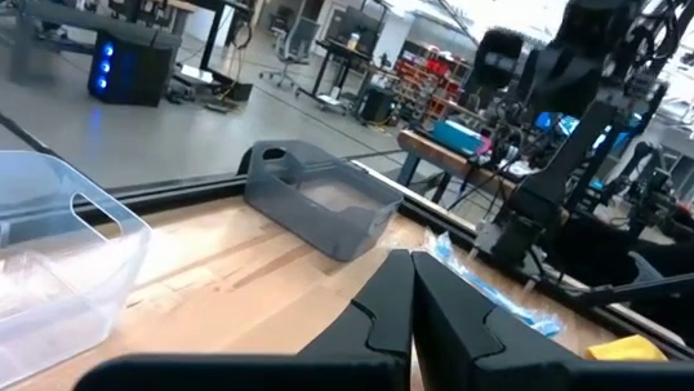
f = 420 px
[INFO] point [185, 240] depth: 44.7 cm.
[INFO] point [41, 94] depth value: 295.2 cm.
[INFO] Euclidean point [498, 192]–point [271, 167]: 140.3 cm.
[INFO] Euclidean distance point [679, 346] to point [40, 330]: 86.9 cm.
